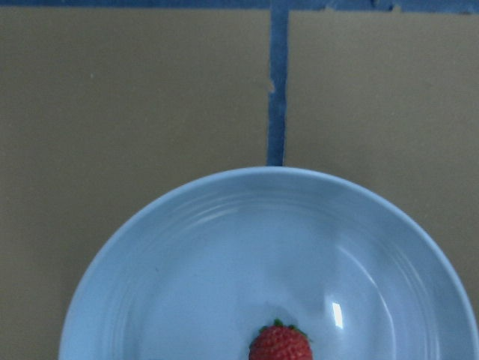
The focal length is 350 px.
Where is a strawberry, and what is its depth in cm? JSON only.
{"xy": [278, 341], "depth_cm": 19.0}
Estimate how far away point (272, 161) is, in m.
0.197
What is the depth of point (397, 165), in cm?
19.6
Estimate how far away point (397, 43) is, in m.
0.193
